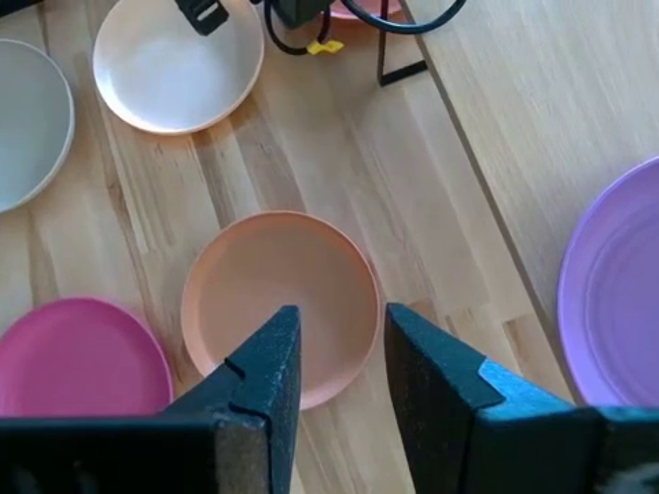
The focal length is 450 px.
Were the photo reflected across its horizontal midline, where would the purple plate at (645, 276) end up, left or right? Right.
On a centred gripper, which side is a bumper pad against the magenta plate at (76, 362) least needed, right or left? Right.
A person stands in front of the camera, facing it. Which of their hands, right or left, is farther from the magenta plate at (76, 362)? Left.
